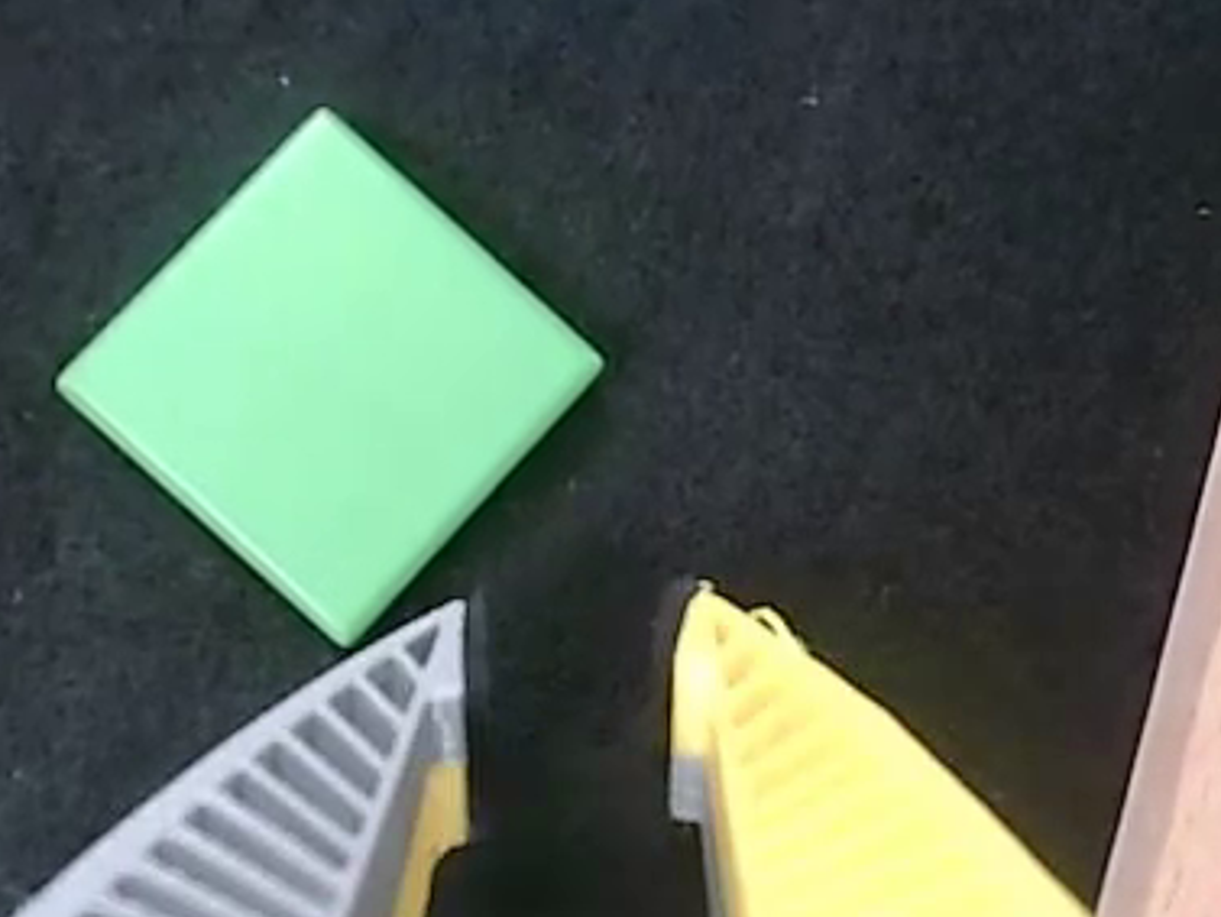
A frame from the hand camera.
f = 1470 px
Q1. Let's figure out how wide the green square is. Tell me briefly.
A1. The green square: about 0.034 m.

